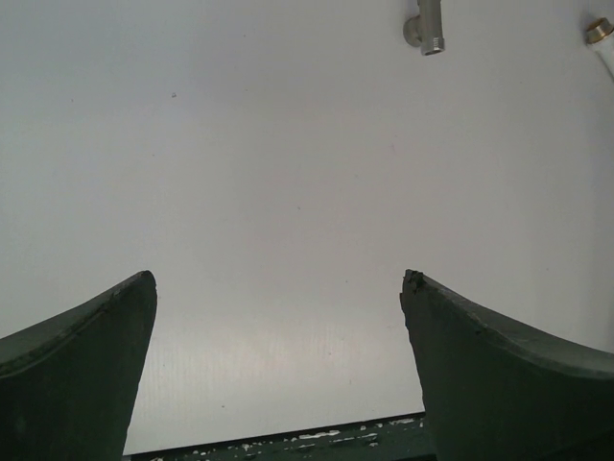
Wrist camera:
Looking at this photo, what's the depth of the point at (503, 227)?
43.0 cm
Looking at this photo, what's the depth of the point at (397, 193)?
38.7 cm
Looking at this photo, what's the depth of the point at (557, 397)?
6.7 cm
Looking at this photo, what's the depth of the point at (568, 22)?
43.9 cm
Looking at this photo, what's the depth of the point at (336, 128)?
36.2 cm
Looking at this photo, what's the depth of the point at (525, 423)?
7.6 cm
